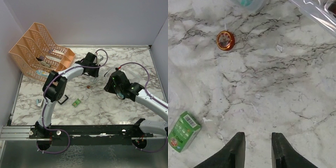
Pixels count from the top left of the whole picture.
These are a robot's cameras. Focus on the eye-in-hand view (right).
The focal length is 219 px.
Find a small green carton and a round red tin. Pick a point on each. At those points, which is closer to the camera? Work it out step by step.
Small green carton: pixel (183, 132), depth ≈ 33.2 cm
Round red tin: pixel (226, 39), depth ≈ 29.0 cm
Comparison: 29.0 < 33.2
Closer to the camera: round red tin
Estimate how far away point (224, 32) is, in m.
0.289
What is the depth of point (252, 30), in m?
0.281
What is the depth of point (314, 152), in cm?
27.8
